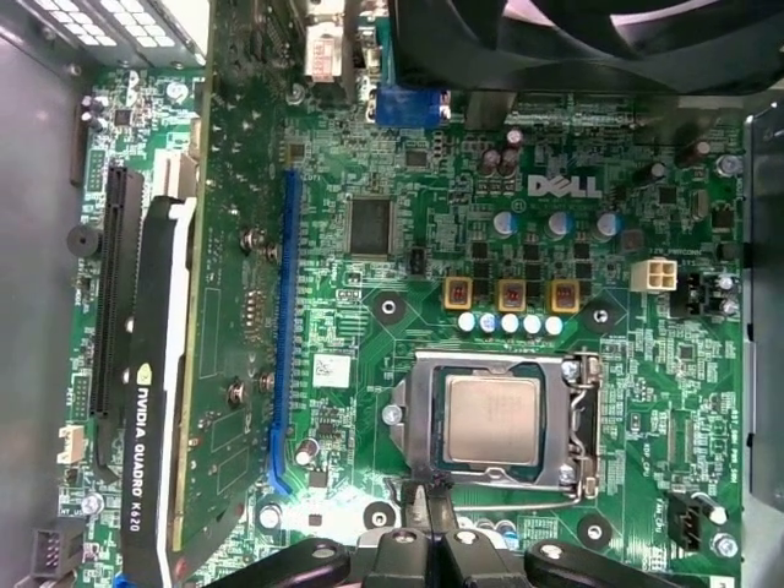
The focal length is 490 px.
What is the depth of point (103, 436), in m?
0.163
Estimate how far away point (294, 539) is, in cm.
17.2
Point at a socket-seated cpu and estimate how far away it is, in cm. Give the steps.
Pixel: (491, 417)
Edge pixels: (445, 418), (539, 422)
Apparent size = √((539 − 445)² + (422 − 418)²) = 94 px
Physical size ≈ 3.2 cm
Depth = focal length × physical size ÷ apparent size = 490 × 3.2 ÷ 94 = 16.7 cm
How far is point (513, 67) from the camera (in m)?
0.122
